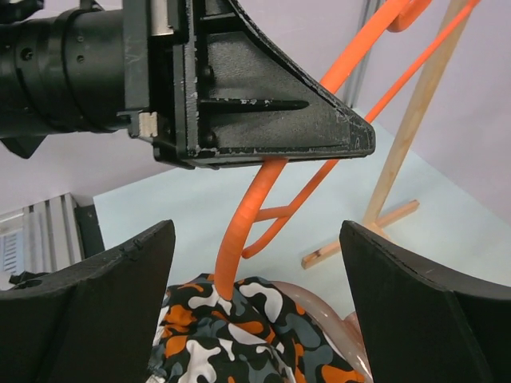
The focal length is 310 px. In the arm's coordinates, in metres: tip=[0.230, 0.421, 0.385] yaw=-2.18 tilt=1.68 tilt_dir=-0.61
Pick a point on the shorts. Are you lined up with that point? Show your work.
Shorts: pixel (263, 344)
Going straight down, the gripper lands at: (257, 226)
Offset right in the image ≈ 0.003 m
Offset up in the image ≈ 0.012 m (measured in the arm's xy plane; from this camera angle, the point appears below the landing spot)
Image right, in the arm's axes = (cos(yaw), sin(yaw)) = (cos(-2.18), sin(-2.18)) = (-0.572, -0.820)
Image up, in the arm's axes = (-sin(yaw), cos(yaw)) = (0.820, -0.572)
Move = offset right × image right + offset up × image up = 0.003 × (-0.572, -0.820) + 0.012 × (0.820, -0.572) = (0.008, -0.009) m
Goal = tip + move = (0.230, 0.421) + (0.008, -0.009) = (0.238, 0.412) m
Distance to move = √(0.008² + (-0.009)²) = 0.012 m
Lined up (within 0.02 m)? 0.012 < 0.02, so yes
